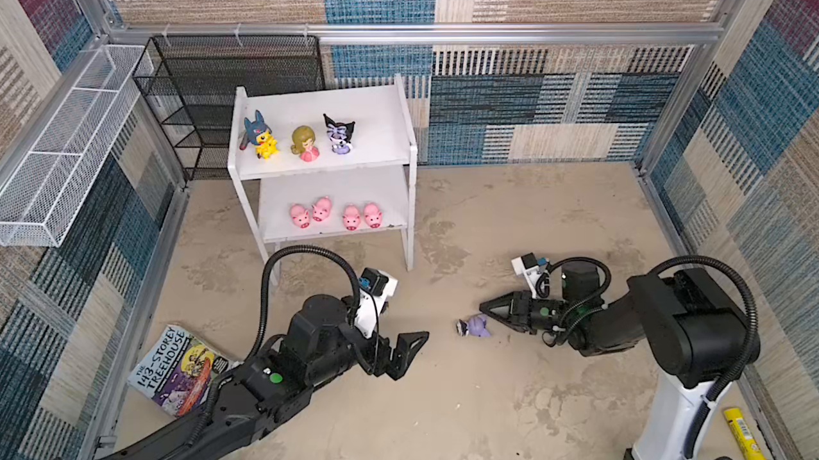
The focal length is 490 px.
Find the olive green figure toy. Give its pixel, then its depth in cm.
(303, 146), 76.2 cm
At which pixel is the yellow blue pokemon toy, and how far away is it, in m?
(258, 134), 0.751 m
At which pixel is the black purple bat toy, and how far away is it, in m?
(339, 133), 0.749 m
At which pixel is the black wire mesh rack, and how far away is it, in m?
(197, 81), 1.058 m
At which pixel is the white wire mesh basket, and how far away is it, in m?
(41, 202), 0.721 m
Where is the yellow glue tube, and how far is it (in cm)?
(748, 441), 79.8 cm
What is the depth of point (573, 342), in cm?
79.5
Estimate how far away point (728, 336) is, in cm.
52.9
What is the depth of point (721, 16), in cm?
93.8
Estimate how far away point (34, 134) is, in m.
0.74
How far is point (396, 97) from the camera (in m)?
0.86
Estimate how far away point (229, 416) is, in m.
0.53
